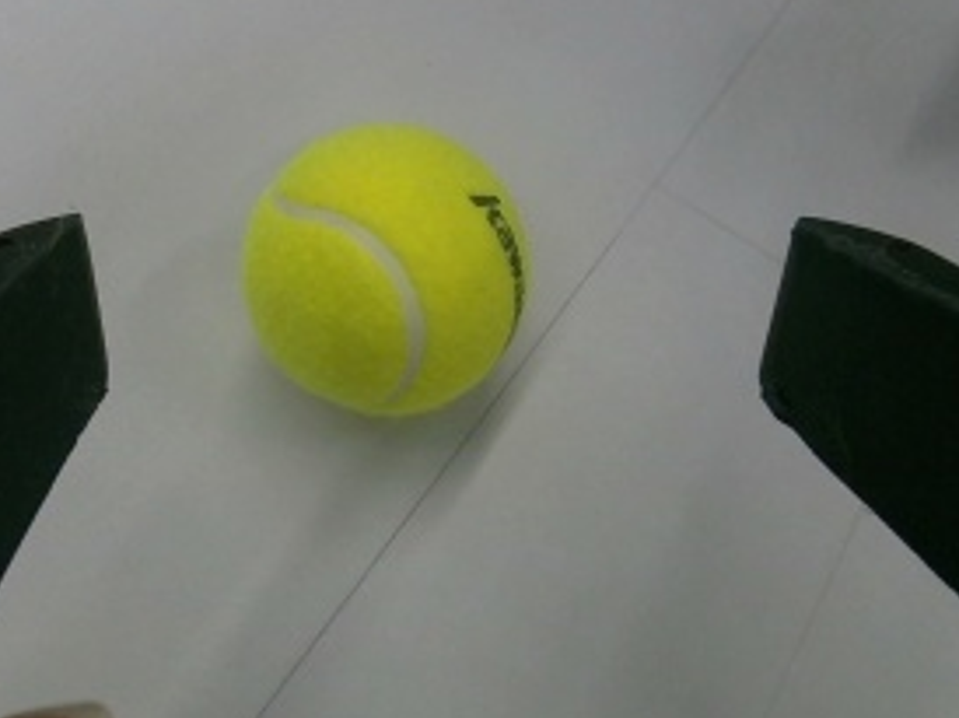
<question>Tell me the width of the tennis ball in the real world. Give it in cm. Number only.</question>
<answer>6</answer>
